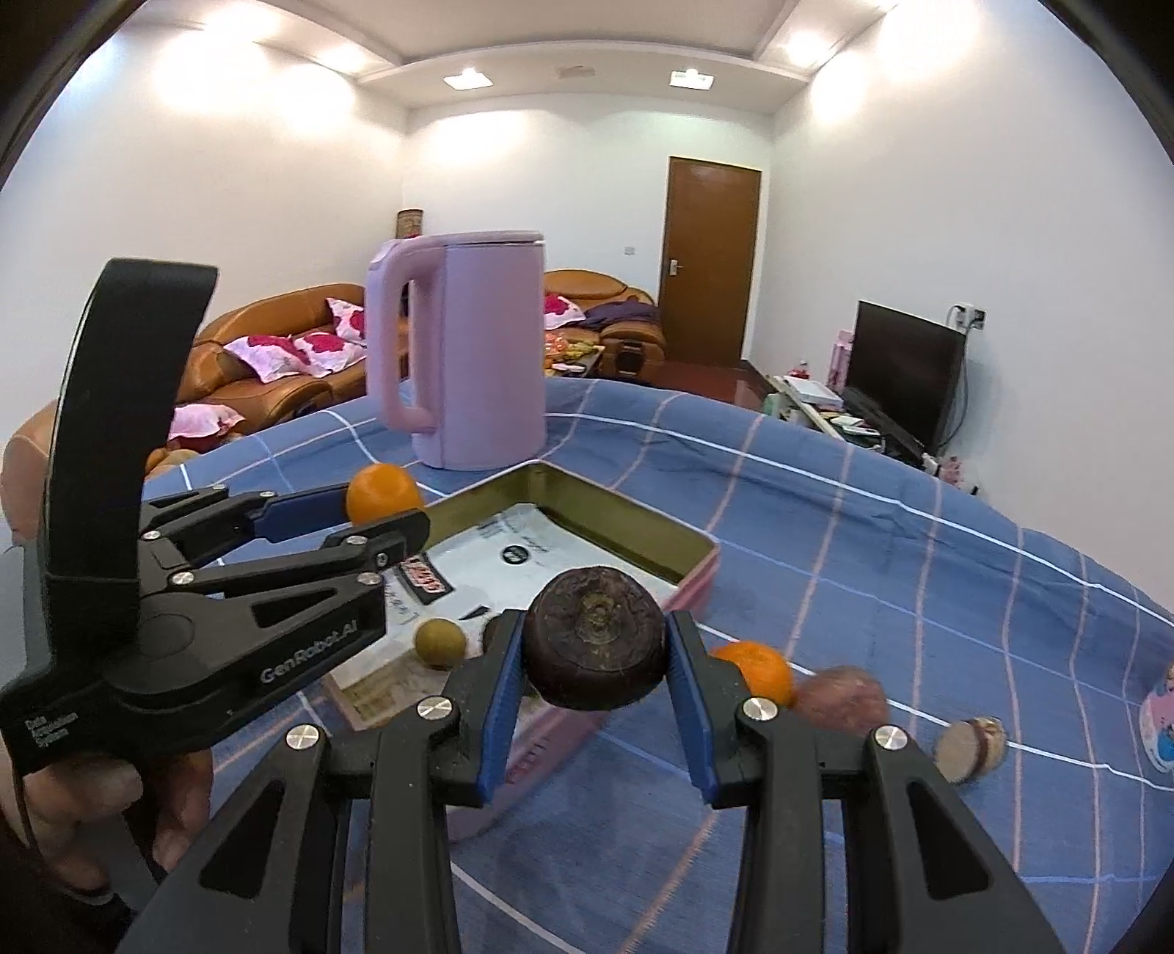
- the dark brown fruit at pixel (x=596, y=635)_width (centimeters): 3.5
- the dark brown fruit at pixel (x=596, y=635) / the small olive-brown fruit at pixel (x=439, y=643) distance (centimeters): 12.1
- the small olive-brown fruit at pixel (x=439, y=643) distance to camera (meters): 0.196
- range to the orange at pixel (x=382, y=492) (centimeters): 17.3
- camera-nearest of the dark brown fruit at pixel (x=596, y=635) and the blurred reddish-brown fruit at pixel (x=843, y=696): dark brown fruit
